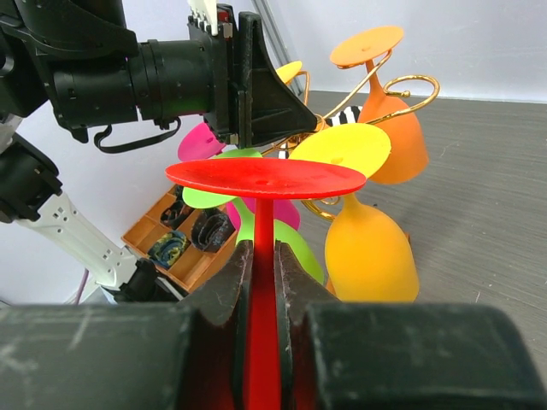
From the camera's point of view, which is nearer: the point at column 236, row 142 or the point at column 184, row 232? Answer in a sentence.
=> The point at column 236, row 142 is the nearer one.
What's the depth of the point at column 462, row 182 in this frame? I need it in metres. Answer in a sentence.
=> I'd say 0.593m.
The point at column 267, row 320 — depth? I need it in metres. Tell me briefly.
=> 0.118m or so.
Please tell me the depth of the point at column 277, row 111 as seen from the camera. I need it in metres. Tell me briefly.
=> Somewhere near 0.290m.
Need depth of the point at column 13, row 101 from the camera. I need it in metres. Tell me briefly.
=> Roughly 0.233m.
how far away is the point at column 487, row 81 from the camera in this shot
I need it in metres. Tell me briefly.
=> 0.703m from the camera.
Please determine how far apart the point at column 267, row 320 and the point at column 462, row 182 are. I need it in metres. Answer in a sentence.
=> That's roughly 0.594m.
